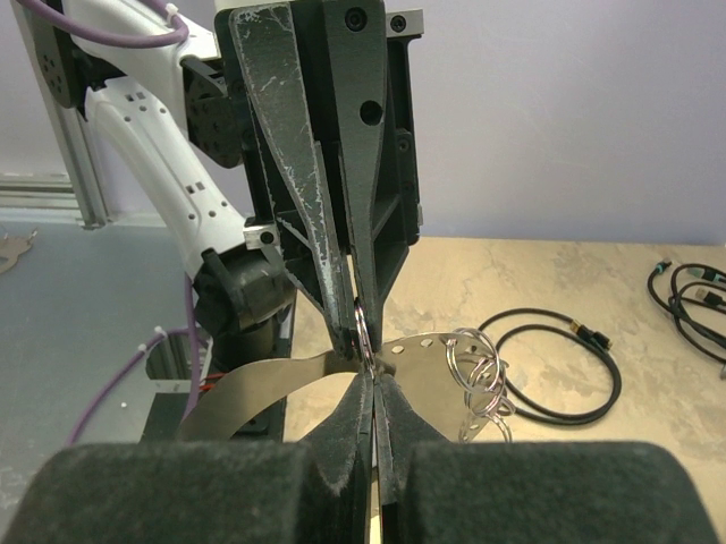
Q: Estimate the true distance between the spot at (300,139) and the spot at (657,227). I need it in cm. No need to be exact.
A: Approx. 83 centimetres
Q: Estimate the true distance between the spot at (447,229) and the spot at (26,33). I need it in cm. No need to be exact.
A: Approx. 60 centimetres
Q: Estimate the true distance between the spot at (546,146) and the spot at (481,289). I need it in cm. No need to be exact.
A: Approx. 24 centimetres
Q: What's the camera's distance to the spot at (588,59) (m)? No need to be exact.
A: Approx. 0.64 metres
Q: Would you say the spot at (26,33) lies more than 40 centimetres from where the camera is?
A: Yes
